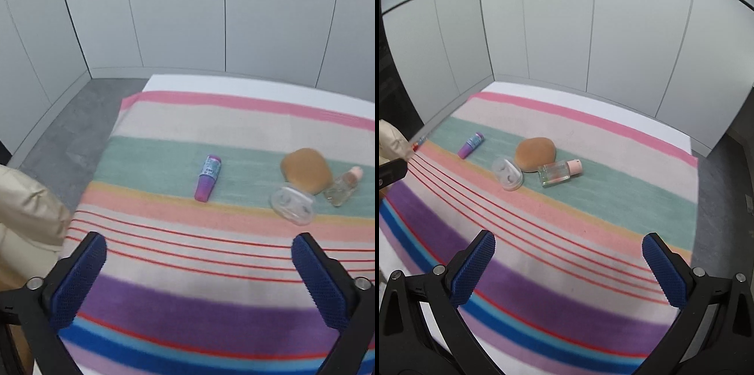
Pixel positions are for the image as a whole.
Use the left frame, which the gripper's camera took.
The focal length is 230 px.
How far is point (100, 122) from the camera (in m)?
1.05
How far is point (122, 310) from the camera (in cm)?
18.7
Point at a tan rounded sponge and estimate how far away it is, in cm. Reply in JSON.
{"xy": [305, 170], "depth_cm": 25.4}
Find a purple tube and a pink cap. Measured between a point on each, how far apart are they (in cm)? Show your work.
Purple tube: pixel (209, 182), depth ≈ 25.7 cm
Pink cap: pixel (357, 172), depth ≈ 23.9 cm
Difference in the image plane ≈ 18.8 cm
Depth difference = 25.7 - 23.9 = 1.8 cm
Total distance = √(difference in the image plane² + depth difference²) = √(18.8² + 1.8²) = 18.9 cm
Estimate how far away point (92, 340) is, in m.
0.17
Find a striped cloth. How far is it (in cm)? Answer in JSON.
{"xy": [238, 276], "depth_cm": 20.6}
